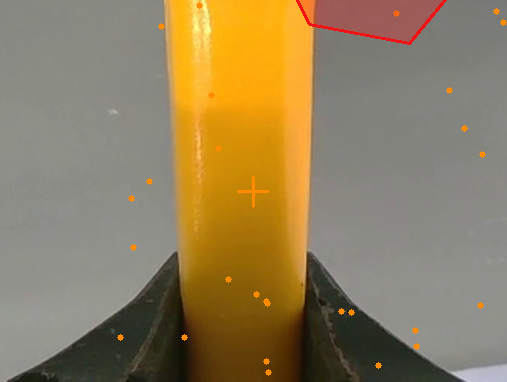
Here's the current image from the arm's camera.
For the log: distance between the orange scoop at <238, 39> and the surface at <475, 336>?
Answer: 0.442 m
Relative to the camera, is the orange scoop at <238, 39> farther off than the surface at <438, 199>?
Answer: nope
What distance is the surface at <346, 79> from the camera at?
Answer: 0.221 m
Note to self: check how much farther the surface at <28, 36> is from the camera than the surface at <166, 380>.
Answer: 0.104 m
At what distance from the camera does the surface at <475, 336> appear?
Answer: 0.467 m
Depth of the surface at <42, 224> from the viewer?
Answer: 0.271 m
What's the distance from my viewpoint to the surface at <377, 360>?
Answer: 0.083 m
